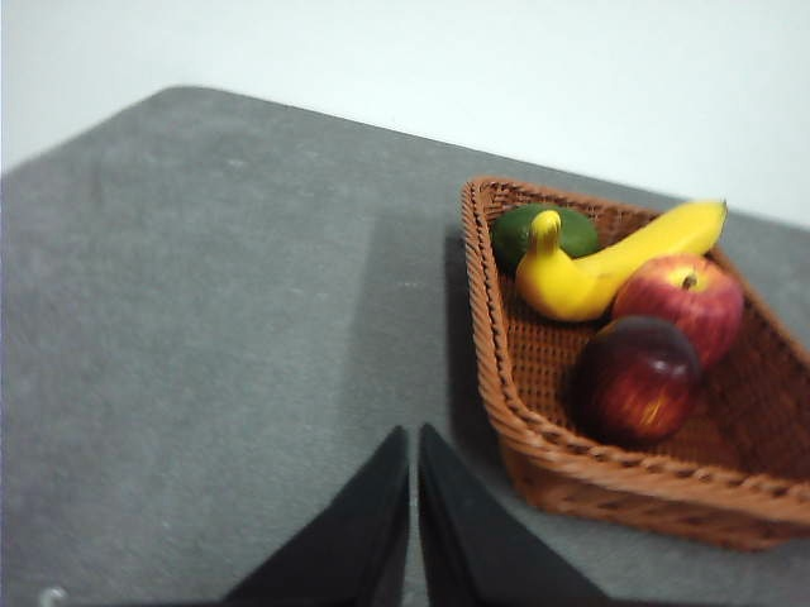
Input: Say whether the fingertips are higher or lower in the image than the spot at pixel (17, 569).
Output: Higher.
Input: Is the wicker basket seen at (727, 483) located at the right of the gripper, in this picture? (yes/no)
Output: Yes.
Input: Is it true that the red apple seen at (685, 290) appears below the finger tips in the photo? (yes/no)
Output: No.
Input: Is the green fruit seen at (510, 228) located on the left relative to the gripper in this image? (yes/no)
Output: No.
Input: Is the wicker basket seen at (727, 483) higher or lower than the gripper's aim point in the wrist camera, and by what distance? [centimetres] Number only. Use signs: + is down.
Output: 7.1
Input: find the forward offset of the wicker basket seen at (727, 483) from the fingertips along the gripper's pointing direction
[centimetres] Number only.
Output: 7.8
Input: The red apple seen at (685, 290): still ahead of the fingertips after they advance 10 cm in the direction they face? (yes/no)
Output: Yes.
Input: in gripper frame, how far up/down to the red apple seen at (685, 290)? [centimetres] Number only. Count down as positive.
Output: 3.7
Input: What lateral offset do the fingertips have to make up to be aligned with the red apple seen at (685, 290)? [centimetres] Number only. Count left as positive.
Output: -15.4
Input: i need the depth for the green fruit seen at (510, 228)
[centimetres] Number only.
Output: 40.9
